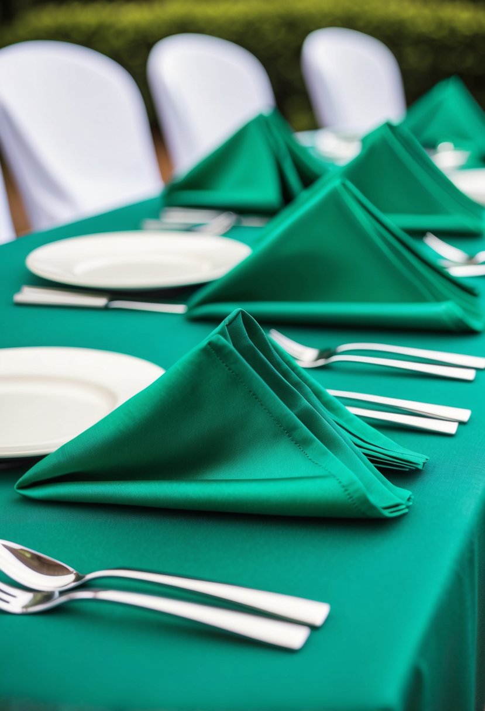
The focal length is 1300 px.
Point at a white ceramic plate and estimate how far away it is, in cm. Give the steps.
Position in the image: (136, 260)
Endpoints: (26, 262), (250, 252)
Span in pixels = √((250 - 26)² + (262 - 252)²) = 224 px
Physical span ≈ 26.2 cm
Depth = focal length · physical span / span in pixels = 1300 · 26.2 / 224 = 152.1 cm
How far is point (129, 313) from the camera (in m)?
1.334
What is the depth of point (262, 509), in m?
0.924
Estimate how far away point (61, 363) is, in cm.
114.7
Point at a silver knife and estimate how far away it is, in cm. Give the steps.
Position in the image: (88, 300)
Endpoints: (15, 294), (185, 309)
Span in pixels = √((185 - 15)² + (309 - 294)²) = 171 px
Physical span ≈ 18.0 cm
Depth = focal length · physical span / span in pixels = 1300 · 18.0 / 171 = 136.8 cm
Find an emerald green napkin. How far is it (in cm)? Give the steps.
Position in the image: (229, 441)
Endpoints: (21, 477), (425, 458)
Span in pixels = √((425 - 21)² + (477 - 458)²) = 404 px
Physical span ≈ 29.7 cm
Depth = focal length · physical span / span in pixels = 1300 · 29.7 / 404 = 95.6 cm
